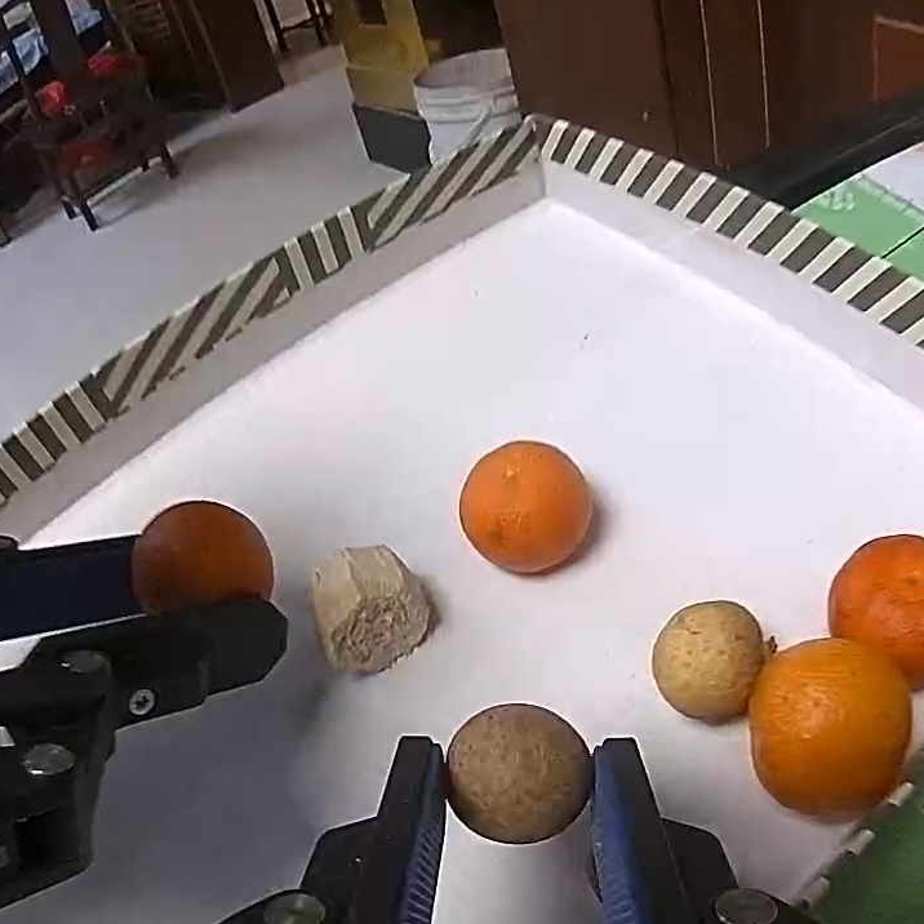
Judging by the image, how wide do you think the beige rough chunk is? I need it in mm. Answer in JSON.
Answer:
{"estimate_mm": 26}
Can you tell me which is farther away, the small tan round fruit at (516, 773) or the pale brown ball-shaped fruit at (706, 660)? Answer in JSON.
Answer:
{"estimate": "pale brown ball-shaped fruit"}
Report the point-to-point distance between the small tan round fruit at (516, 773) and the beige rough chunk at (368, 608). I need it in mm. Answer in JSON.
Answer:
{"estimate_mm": 66}
